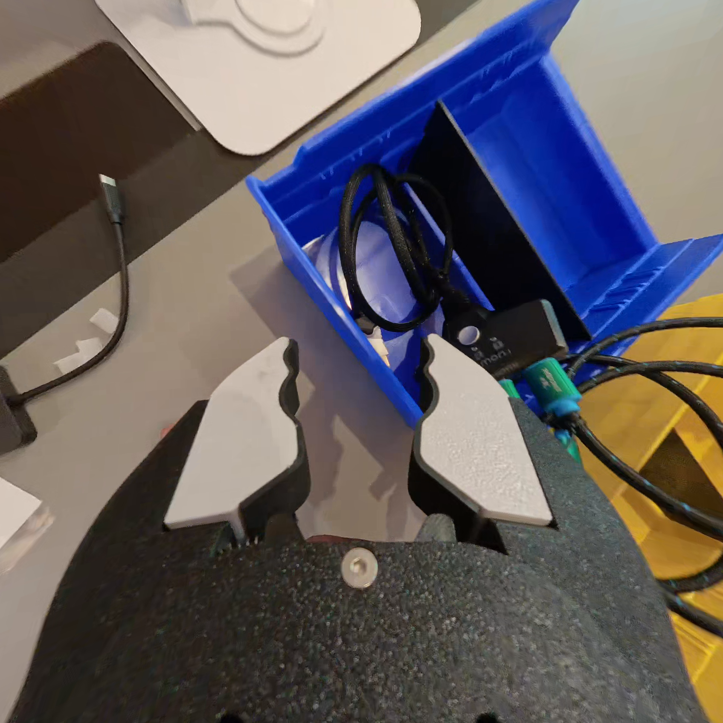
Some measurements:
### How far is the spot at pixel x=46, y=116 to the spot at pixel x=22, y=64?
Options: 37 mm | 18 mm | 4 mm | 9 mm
37 mm

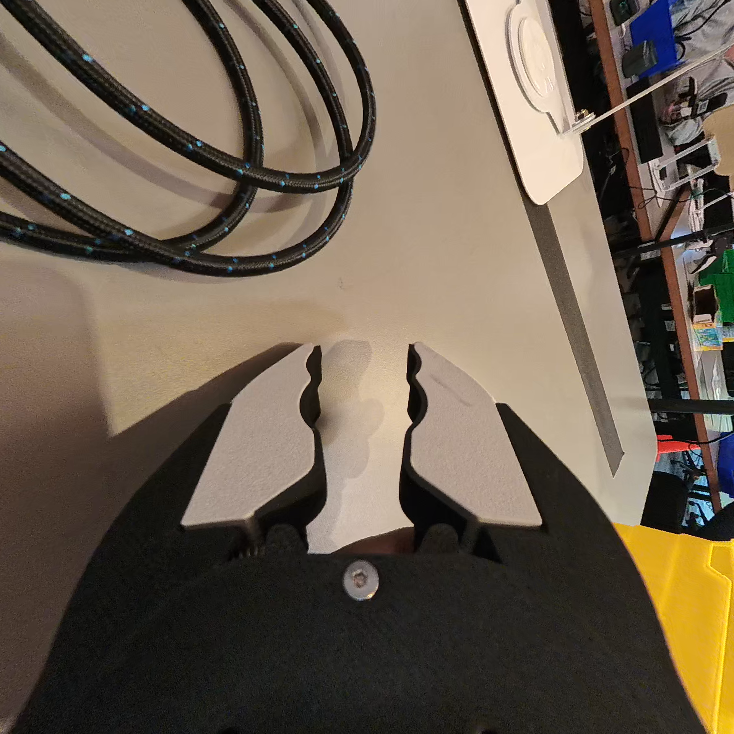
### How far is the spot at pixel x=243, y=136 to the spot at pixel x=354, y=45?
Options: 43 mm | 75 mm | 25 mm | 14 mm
75 mm

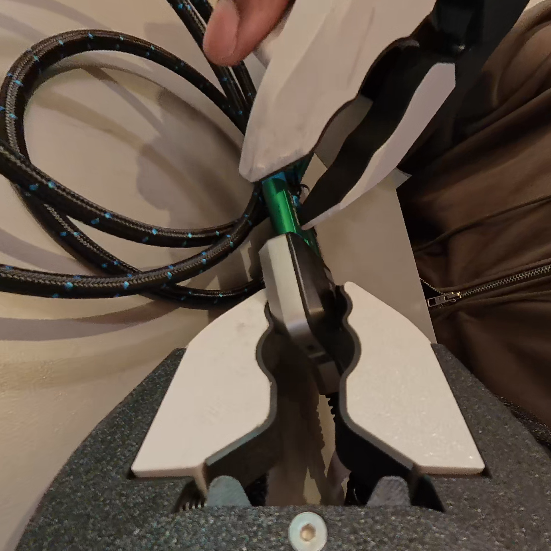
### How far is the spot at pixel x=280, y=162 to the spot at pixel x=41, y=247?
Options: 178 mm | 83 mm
83 mm

